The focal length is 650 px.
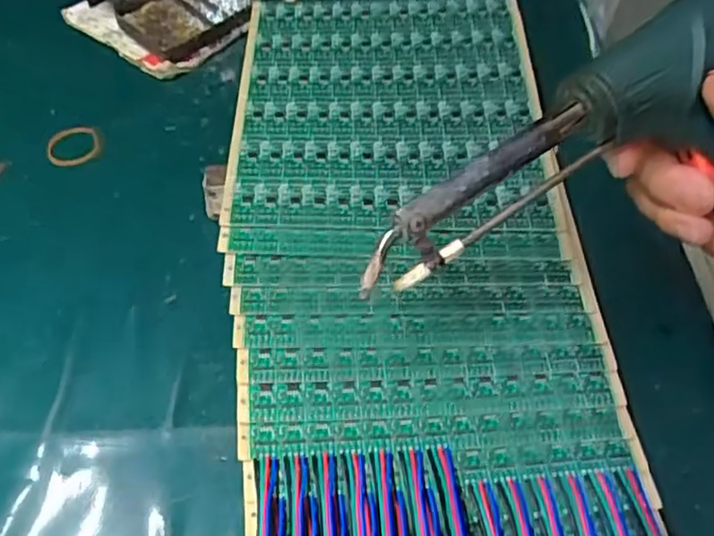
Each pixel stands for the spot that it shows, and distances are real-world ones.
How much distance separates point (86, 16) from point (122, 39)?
0.047 meters

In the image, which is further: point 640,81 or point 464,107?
point 464,107

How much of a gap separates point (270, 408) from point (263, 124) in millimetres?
167

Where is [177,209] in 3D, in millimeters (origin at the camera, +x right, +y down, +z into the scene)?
(-109, -34, 389)

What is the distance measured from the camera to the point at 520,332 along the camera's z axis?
29.7 cm

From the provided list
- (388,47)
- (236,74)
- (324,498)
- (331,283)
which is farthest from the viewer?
(236,74)

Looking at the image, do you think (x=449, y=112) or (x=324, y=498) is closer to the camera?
(x=324, y=498)

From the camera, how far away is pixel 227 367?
319 millimetres

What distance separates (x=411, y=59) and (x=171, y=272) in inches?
7.41

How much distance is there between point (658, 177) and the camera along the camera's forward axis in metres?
0.290

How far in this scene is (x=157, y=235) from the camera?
1.239 feet

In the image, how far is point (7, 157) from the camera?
408 millimetres

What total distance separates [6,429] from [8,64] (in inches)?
11.86

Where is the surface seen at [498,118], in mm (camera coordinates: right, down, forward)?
(75, -79, 370)

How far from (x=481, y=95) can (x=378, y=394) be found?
19.1 cm

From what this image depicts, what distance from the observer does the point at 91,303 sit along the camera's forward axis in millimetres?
347

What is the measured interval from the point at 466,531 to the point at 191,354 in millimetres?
159

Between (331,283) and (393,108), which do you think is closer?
(331,283)

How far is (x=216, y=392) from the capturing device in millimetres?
311

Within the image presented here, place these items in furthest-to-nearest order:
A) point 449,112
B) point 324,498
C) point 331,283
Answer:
point 449,112, point 331,283, point 324,498

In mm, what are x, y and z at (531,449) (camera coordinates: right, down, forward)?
(72, 77, 272)

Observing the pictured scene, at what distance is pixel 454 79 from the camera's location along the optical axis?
0.389 meters

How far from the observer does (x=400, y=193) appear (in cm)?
33.3
